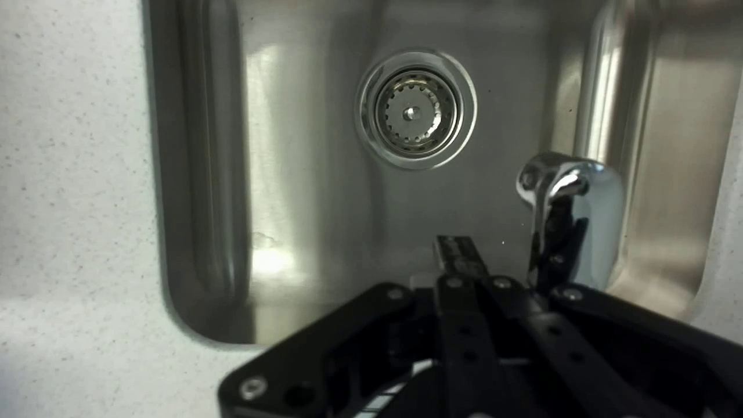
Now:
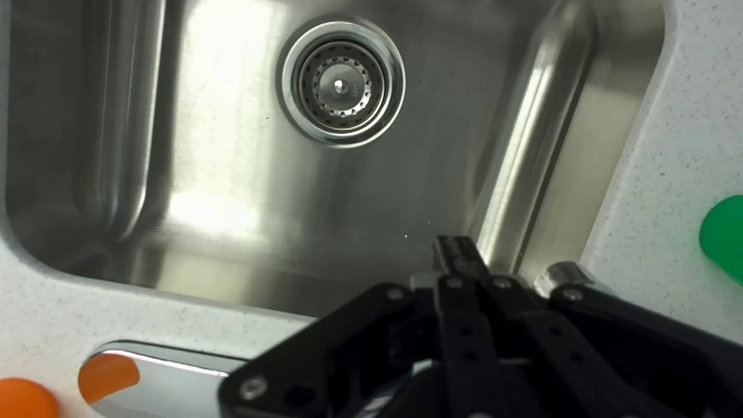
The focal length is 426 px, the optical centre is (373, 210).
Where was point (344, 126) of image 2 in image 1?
[423, 149]
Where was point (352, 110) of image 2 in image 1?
[425, 133]
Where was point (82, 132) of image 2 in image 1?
[194, 207]
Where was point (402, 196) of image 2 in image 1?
[492, 205]
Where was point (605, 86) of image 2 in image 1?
[685, 57]
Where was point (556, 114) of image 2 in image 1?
[634, 93]
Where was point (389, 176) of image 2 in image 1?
[475, 189]
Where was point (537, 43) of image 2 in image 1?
[599, 30]
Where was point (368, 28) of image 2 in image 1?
[431, 53]
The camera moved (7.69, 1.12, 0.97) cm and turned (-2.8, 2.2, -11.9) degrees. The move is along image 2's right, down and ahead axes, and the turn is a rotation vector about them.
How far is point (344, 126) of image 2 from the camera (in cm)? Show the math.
In image 1: (423, 149)
Lens distortion: small
Corrected for the turn = (423, 149) rotated by (2.8, -2.2, 11.9) degrees = (421, 138)
Disparity in x = 421 - 344 = 77 px
Pixels from centre = 421 - 373 = 48 px
Depth = (focal length · move right - pixels from centre · move ahead) / disparity = (426 · 7.69 - 48 · 0.97) / 77 = (3275.94 - 46.56) / 77 = 3229.38 / 77 = 41.9 cm
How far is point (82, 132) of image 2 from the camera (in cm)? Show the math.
In image 1: (194, 207)
Lens distortion: small
Corrected for the turn = (194, 207) rotated by (2.8, -2.2, 11.9) degrees = (181, 147)
Disparity in x = 181 - 82 = 99 px
Pixels from centre = 181 - 373 = -192 px
Depth = (focal length · move right - pixels from centre · move ahead) / disparity = (426 · 7.69 - (-192) · 0.97) / 99 = (3275.94 - (-186.24)) / 99 = 3462.18 / 99 = 35.0 cm
